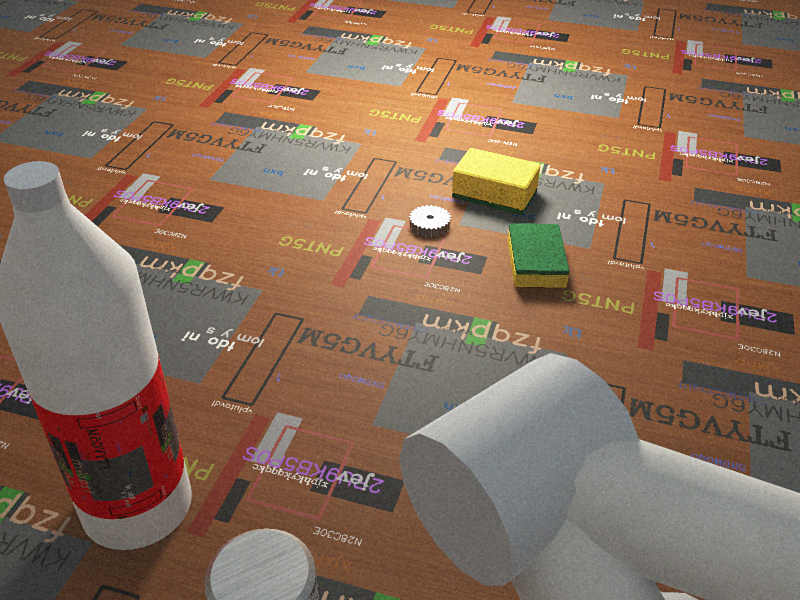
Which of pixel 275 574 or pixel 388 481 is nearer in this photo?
pixel 275 574

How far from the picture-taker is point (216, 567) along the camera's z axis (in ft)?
1.643

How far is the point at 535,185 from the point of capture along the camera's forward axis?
102.0 centimetres

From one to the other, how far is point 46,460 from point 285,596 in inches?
12.94

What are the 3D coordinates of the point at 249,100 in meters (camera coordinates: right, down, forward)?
(-0.219, -0.290, 1.218)

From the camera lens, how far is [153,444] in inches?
23.57

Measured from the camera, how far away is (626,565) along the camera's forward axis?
0.397 meters

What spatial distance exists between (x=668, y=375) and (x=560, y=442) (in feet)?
1.462

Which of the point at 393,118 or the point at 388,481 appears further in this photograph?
the point at 393,118

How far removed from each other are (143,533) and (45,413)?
140mm

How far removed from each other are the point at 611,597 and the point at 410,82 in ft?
3.275

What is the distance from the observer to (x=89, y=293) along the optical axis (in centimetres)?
50.3

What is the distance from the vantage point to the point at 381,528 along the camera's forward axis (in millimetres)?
665

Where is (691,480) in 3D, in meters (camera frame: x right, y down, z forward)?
(0.137, 0.085, 0.392)

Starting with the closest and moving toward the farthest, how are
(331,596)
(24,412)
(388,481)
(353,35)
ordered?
(331,596) → (388,481) → (24,412) → (353,35)

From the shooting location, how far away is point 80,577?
63.0 centimetres

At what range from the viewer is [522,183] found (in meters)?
0.981
